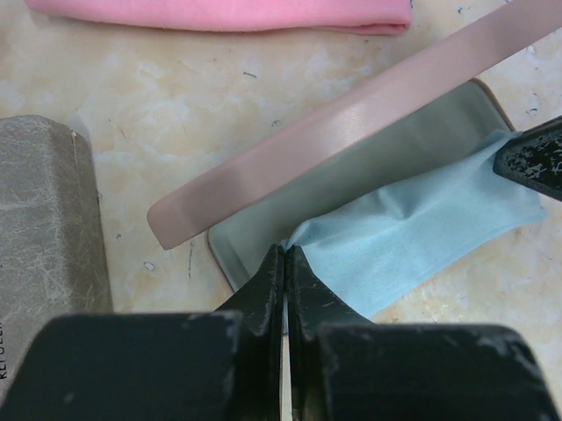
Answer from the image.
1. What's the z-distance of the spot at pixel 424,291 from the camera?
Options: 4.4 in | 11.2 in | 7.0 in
7.0 in
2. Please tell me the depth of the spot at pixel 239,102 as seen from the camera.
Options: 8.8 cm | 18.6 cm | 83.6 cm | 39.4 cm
18.6 cm
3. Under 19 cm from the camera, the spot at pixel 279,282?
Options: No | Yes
Yes
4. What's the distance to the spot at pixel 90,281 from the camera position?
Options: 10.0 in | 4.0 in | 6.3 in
6.3 in
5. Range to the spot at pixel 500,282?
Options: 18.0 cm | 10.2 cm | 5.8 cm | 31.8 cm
18.0 cm
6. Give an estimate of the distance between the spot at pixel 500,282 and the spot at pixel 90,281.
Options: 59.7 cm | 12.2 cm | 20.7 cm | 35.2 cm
20.7 cm
